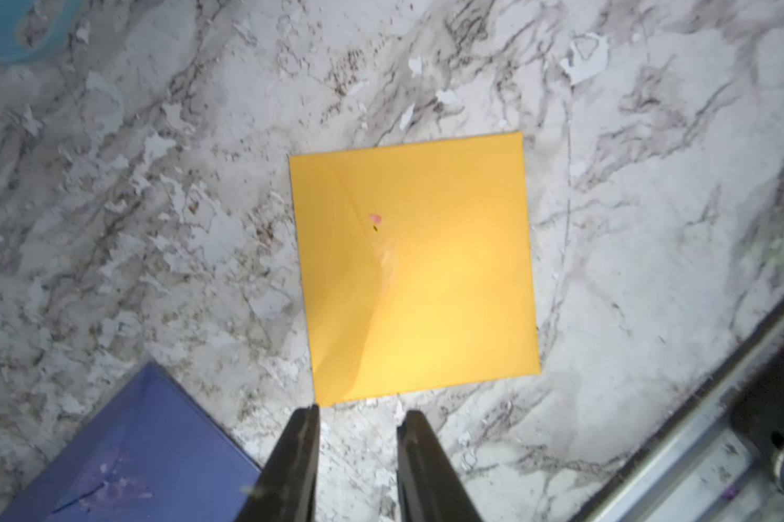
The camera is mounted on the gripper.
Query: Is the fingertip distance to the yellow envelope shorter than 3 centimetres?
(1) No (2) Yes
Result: (1)
